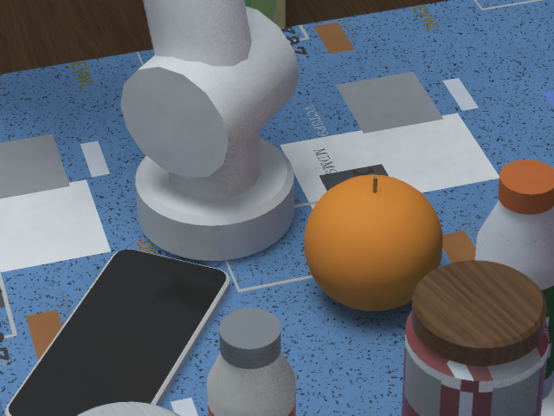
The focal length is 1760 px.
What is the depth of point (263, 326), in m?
0.852
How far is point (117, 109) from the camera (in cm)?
120.2
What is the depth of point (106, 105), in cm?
120.6
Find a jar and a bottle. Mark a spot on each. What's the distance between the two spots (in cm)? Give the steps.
Jar: pixel (475, 343), depth ≈ 80.2 cm
Bottle: pixel (251, 368), depth ≈ 84.7 cm
Difference in the image plane ≈ 10.4 cm
Depth difference = 84.7 - 80.2 = 4.5 cm
Straight-line distance = √(difference in the image plane² + depth difference²) = √(10.4² + 4.5²) = 11.3 cm
